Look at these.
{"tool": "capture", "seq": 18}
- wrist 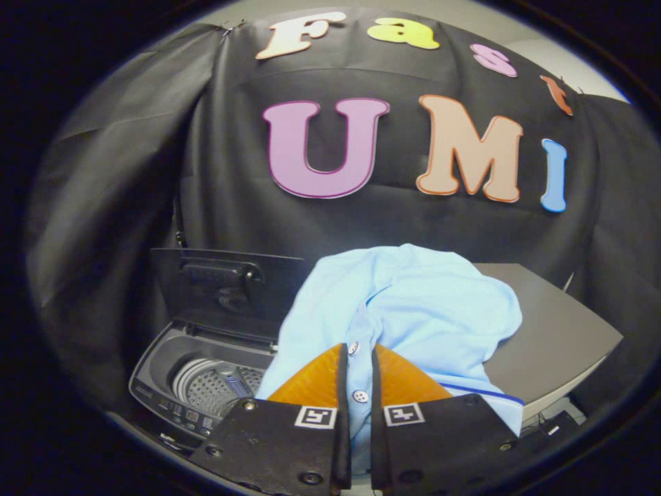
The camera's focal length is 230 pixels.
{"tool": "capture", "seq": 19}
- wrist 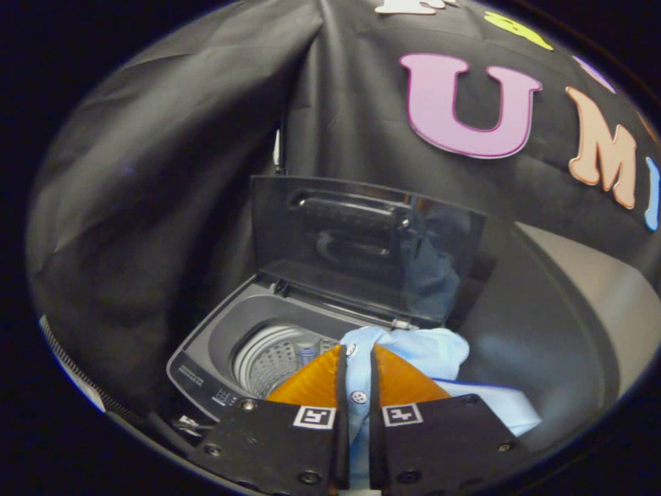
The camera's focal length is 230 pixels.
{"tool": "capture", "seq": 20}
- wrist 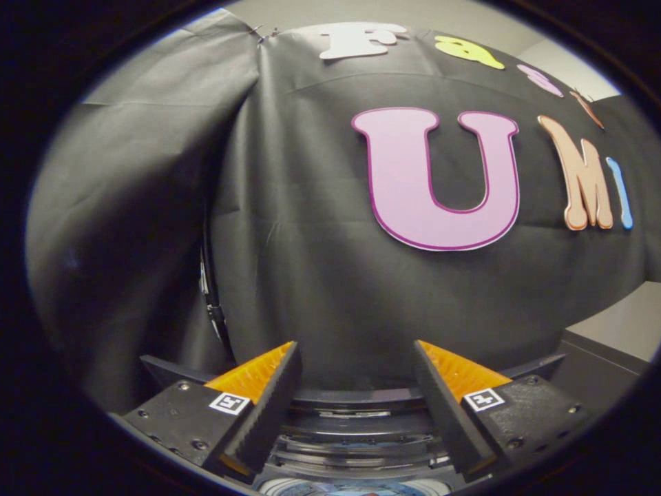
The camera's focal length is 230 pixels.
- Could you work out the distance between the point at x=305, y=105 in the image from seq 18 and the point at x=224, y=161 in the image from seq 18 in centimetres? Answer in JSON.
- {"estimate_cm": 27.5}
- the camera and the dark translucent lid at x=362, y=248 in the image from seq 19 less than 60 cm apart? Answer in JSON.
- {"estimate": true}
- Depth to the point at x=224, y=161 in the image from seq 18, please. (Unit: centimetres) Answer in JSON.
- {"estimate_cm": 54.0}
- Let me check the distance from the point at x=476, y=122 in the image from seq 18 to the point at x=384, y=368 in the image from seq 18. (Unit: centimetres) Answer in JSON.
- {"estimate_cm": 66.5}
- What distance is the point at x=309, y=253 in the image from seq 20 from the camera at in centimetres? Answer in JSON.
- {"estimate_cm": 37.2}
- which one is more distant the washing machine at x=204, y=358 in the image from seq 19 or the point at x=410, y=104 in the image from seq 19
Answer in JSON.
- {"estimate": "point at x=410, y=104 in the image from seq 19"}
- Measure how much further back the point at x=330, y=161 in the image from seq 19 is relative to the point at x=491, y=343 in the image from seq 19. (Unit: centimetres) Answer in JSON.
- {"estimate_cm": 30.1}
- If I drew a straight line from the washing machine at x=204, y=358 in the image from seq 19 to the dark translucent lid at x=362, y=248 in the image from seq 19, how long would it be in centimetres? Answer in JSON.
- {"estimate_cm": 30.0}
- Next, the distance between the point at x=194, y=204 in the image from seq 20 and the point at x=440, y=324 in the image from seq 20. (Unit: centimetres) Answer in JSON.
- {"estimate_cm": 47.5}
